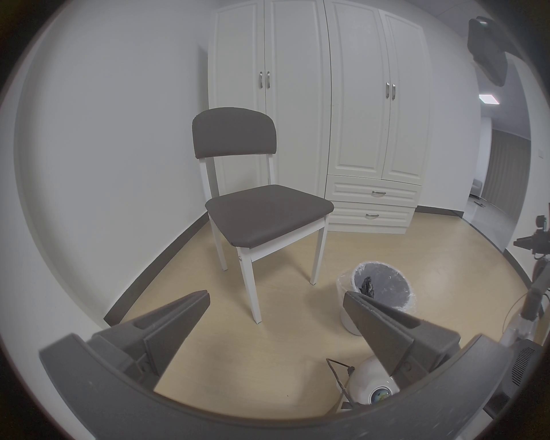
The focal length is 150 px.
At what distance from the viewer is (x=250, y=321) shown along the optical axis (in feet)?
1.761

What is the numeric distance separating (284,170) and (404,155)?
2.843 feet

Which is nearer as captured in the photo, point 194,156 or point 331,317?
point 331,317

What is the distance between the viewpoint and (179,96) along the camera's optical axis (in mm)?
735

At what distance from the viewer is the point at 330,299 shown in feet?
2.034

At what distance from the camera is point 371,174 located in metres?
0.874

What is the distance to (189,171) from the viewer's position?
39.09 inches

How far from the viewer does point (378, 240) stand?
39.60 inches

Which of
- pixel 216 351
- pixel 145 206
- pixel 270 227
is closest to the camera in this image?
pixel 270 227

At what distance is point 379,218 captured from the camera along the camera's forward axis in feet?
3.323

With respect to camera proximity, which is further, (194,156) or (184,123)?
(194,156)

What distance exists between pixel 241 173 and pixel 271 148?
1.302ft

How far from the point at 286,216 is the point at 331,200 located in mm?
706

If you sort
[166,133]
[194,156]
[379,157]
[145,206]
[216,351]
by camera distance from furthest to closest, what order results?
[194,156]
[379,157]
[166,133]
[145,206]
[216,351]

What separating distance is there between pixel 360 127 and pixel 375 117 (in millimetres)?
125

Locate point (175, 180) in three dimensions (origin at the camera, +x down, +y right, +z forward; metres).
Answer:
(-0.267, -0.674, 0.867)

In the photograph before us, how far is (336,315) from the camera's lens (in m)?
0.544

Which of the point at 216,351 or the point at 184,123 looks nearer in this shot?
the point at 216,351

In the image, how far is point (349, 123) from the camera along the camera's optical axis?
755 mm

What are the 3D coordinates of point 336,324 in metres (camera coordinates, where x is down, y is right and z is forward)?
(0.431, 0.253, 0.508)

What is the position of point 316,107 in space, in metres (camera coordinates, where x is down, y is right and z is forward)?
(-0.679, 0.252, 0.743)

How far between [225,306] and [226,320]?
0.072 metres

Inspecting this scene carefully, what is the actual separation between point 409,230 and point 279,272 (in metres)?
1.303
